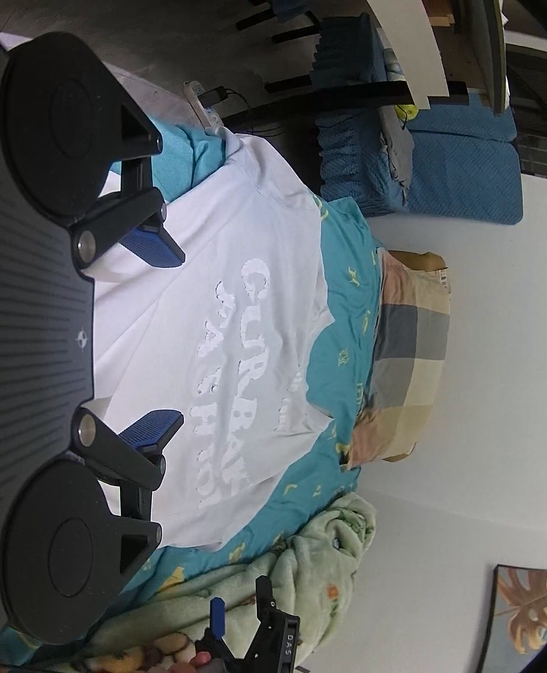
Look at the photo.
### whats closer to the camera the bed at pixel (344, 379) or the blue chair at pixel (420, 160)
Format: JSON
{"result": "bed"}

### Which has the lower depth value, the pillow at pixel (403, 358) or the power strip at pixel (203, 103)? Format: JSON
{"result": "power strip"}

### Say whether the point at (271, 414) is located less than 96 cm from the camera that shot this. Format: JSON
{"result": true}

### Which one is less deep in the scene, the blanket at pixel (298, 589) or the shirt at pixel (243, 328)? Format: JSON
{"result": "shirt"}

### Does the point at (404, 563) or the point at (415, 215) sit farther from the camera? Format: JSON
{"result": "point at (415, 215)"}

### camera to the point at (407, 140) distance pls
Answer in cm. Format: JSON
{"result_cm": 90.4}

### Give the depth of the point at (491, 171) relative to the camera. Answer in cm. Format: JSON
{"result_cm": 84.8}

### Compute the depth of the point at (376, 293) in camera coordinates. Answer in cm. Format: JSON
{"result_cm": 84.4}

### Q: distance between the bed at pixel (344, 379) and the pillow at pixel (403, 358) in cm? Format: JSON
{"result_cm": 34.2}

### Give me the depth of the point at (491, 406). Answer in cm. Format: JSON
{"result_cm": 102.7}

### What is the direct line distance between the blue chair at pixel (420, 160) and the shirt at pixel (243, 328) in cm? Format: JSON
{"result_cm": 118.4}

